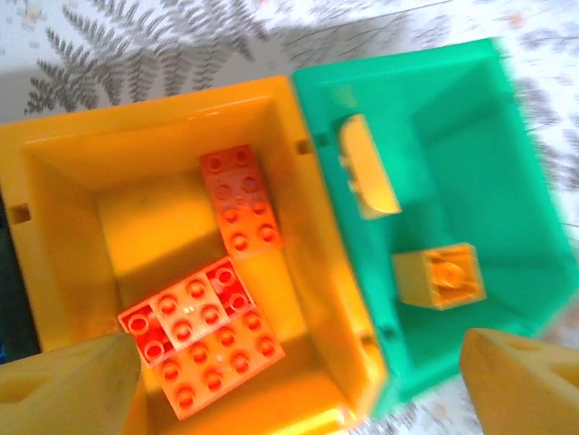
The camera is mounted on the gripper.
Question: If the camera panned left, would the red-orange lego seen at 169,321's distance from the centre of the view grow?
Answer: no

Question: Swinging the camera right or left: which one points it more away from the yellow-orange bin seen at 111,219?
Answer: right

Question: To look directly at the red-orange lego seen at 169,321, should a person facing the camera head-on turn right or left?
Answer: right

